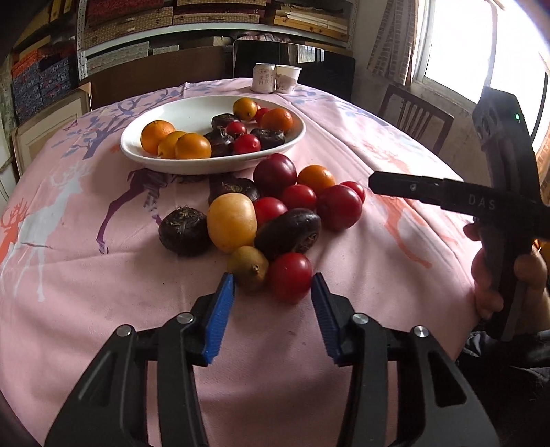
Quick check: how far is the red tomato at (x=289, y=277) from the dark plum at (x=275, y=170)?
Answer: 10.1 cm
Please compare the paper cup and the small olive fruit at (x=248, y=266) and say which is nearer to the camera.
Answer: The small olive fruit is the nearer one.
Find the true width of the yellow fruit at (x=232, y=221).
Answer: Around 3.3 cm across.
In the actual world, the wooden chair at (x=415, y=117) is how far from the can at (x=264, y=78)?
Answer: It's about 71.7 cm.
